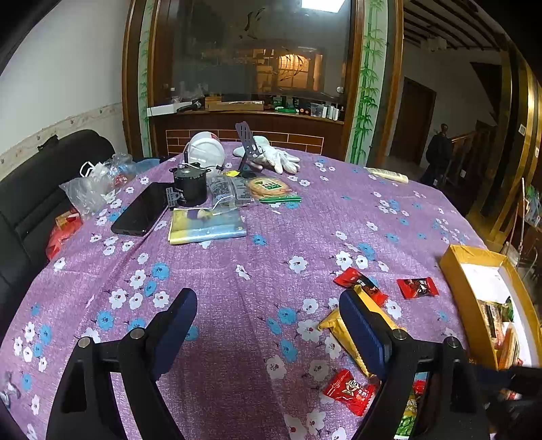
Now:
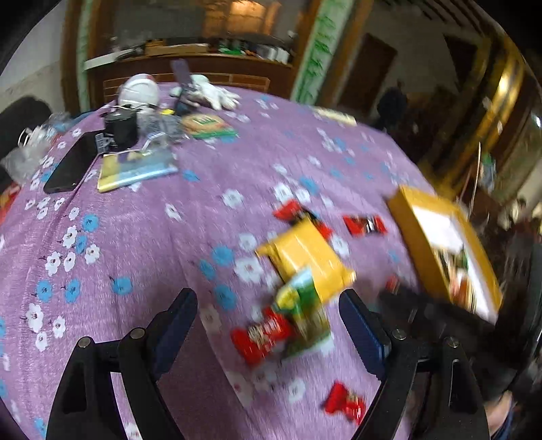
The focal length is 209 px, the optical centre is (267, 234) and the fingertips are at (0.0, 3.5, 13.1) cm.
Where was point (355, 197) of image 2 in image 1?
[409, 260]
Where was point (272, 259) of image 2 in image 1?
[334, 331]
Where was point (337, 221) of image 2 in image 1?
[392, 286]
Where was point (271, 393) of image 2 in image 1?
[318, 437]
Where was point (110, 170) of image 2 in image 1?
[180, 224]
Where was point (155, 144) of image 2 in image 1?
[224, 206]
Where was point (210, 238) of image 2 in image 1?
[277, 299]
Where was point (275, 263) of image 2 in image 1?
[336, 334]
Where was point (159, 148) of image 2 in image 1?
[228, 210]
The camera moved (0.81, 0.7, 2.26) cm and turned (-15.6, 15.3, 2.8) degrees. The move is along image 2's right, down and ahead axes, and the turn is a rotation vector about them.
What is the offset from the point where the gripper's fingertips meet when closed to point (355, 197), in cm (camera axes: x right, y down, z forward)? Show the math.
Same point in image 1: (409, 260)
Lens distortion: too large to triangulate
Estimated depth: about 29.6 cm
Right of the camera: about 13.4 cm
Down from the camera: about -5.5 cm
From the fingertips = (right, down, depth) - fingertips = (13.4, -5.5, 29.6) - (0.0, 3.5, 13.1) = (13.4, -9.0, 16.5) cm
Between the fingers? no
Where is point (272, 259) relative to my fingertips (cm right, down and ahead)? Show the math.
Same point in image 1: (334, 331)
Lens distortion: too large to triangulate
Estimated depth: about 17.9 cm
Right of the camera = (x - centre x) * depth / focal length = (272 - 267) * 17.9 / 209 = 0.4 cm
Down from the camera = (y - centre y) * depth / focal length = (259 - 234) * 17.9 / 209 = 2.1 cm
From the fingertips = (right, down, depth) - fingertips = (0.4, 2.1, 17.9) - (0.0, 3.5, 13.1) = (0.4, -1.4, 4.8) cm
Between the fingers? no
